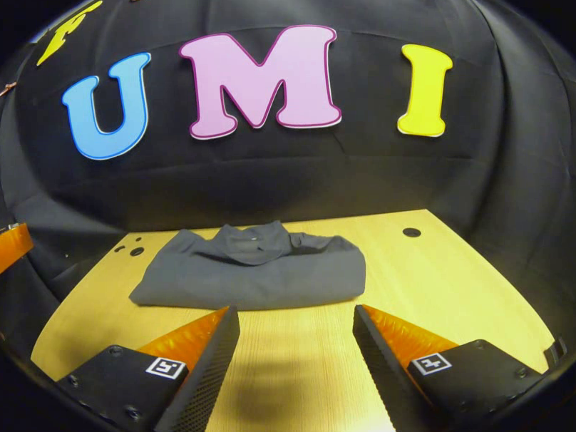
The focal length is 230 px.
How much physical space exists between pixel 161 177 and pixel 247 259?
346mm

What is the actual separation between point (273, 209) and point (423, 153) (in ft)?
1.549

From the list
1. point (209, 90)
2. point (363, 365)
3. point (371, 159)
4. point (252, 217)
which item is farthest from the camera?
point (252, 217)

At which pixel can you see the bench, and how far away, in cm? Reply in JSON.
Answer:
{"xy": [445, 285], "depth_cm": 35.7}

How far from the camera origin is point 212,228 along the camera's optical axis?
71.3 cm

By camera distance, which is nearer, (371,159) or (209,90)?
(209,90)

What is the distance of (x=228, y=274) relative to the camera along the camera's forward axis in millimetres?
460

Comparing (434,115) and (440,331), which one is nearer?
(440,331)

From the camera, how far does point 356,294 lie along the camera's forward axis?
369mm

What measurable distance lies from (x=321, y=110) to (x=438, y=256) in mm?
469

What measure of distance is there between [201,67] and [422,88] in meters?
0.528

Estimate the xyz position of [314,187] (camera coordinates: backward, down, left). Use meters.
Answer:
(-0.607, -0.088, -0.072)

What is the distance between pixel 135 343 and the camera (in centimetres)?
28.6

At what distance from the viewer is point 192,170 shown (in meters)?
0.545

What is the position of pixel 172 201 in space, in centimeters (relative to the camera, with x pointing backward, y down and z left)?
(-61.8, -4.8, 34.2)

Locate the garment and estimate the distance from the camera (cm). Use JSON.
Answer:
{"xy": [259, 275], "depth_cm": 45.7}

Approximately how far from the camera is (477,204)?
22.21 inches

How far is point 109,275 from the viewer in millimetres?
495

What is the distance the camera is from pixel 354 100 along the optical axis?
1.468ft
